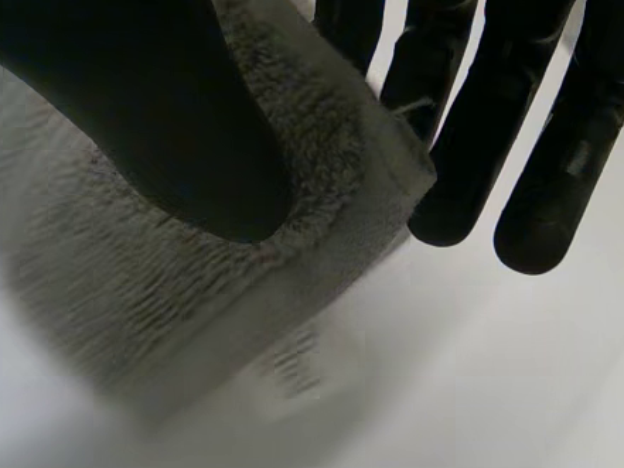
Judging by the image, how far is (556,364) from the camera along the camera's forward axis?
337mm

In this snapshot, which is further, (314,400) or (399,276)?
(399,276)

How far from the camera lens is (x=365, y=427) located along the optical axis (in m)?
0.258

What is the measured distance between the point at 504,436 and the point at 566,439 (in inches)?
2.00

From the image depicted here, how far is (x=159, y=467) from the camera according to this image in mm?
213

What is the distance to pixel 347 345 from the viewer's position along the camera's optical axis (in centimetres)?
27.3

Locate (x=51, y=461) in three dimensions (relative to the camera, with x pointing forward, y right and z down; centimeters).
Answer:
(19.8, -9.1, 8.0)

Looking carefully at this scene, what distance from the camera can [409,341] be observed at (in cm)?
29.2

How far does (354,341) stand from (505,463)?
0.352ft

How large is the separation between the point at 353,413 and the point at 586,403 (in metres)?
0.173

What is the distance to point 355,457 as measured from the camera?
0.250 metres

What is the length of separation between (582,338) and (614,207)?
17.8 cm

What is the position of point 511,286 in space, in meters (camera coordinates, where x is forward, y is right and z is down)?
(0.351, 0.129, 0.034)

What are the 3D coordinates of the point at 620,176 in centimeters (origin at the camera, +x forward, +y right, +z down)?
(52.3, 30.2, -5.7)

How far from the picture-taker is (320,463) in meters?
0.241

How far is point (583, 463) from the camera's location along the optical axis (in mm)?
310

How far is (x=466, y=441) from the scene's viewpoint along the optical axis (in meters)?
0.279

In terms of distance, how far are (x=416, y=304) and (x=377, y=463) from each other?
90 mm

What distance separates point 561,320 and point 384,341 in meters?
0.149
